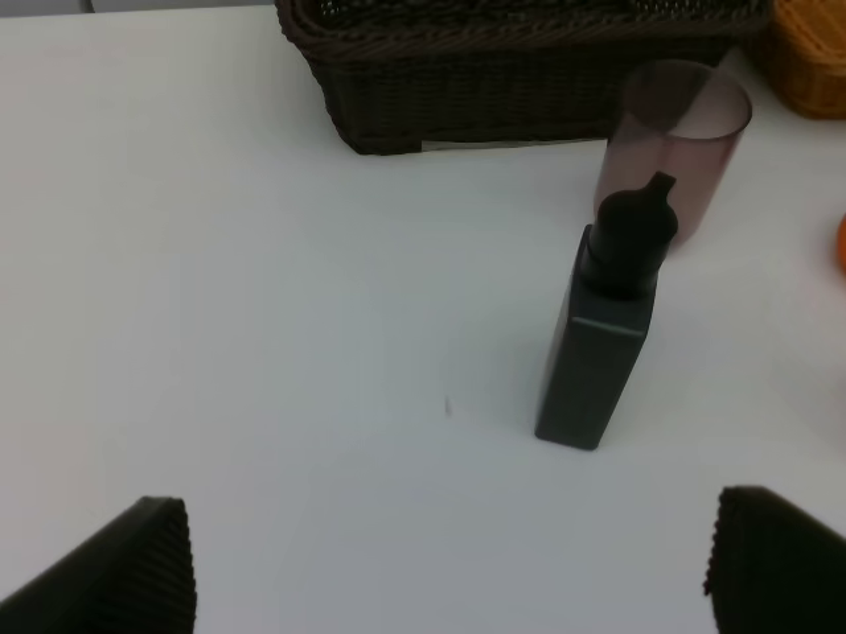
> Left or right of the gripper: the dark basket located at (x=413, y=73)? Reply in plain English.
With respect to the fingers, the dark basket located at (x=413, y=73) is located on the left.
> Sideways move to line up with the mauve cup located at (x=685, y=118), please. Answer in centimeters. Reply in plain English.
The left/right displacement of the mauve cup located at (x=685, y=118) relative to the tool tip is 14.5 cm to the right.
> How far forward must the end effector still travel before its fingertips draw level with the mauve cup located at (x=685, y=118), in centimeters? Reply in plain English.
Moving straight along its axis, the tool tip reaches the level of the mauve cup located at (x=685, y=118) after 37.0 cm.
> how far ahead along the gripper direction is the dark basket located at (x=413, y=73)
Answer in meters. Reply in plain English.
The approach depth from the fingertips to the dark basket located at (x=413, y=73) is about 0.386 m.
